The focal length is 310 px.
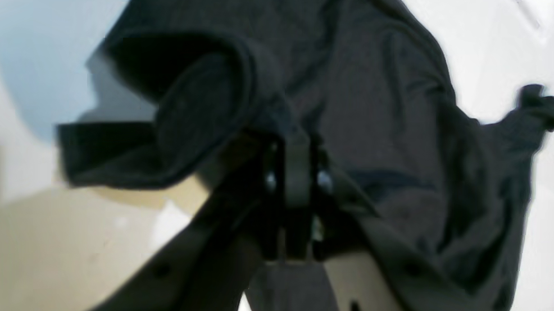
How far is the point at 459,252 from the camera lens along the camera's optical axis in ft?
1.064

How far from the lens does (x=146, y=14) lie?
20.1 centimetres

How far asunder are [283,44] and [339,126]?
0.255 feet

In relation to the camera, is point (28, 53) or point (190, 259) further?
point (28, 53)

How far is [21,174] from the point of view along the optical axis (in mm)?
176

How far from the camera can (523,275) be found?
42.3cm

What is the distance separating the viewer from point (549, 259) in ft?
1.497

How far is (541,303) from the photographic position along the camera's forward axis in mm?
451

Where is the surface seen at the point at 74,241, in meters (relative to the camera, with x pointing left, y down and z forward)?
(0.122, 0.052, 0.187)

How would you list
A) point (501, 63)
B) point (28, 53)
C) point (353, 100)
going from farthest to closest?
1. point (501, 63)
2. point (353, 100)
3. point (28, 53)

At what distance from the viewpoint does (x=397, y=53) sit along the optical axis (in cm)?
29.6

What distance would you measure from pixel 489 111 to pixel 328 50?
0.254 metres

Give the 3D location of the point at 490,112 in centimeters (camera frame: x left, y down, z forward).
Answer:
(-26.9, -5.4, 37.3)

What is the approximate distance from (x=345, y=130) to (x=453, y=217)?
18.0 centimetres

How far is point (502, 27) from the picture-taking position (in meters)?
0.379

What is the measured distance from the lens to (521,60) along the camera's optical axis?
399mm

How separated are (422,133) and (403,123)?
0.105ft

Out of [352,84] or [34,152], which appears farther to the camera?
[352,84]

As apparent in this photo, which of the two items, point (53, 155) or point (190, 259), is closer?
point (190, 259)

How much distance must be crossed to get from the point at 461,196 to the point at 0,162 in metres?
0.390

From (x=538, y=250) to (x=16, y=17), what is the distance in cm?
64.4

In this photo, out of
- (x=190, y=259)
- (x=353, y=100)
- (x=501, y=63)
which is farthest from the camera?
(x=501, y=63)

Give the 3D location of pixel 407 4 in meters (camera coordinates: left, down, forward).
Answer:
(-0.129, -0.150, 0.303)
